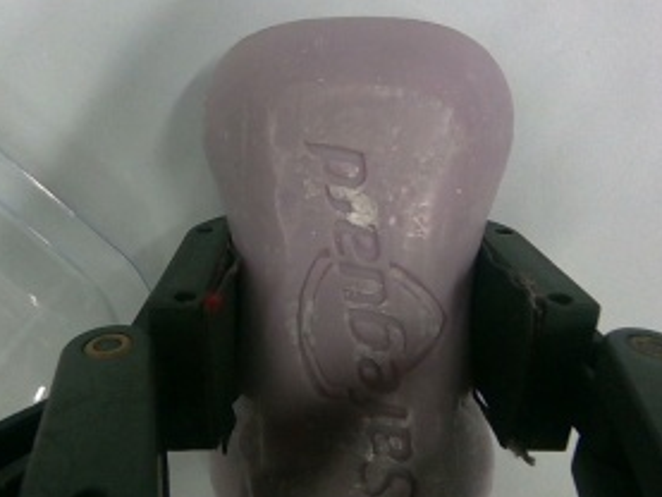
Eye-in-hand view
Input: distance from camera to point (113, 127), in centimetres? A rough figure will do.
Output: 11 cm from the camera.
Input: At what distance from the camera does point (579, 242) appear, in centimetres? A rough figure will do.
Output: 11 cm, roughly.
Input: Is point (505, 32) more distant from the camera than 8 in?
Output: Nope.
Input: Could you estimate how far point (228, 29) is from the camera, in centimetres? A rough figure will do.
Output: Looks like 10 cm.
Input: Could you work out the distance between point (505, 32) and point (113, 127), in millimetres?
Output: The distance is about 83 mm.
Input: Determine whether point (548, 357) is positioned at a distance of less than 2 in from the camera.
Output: Nope.
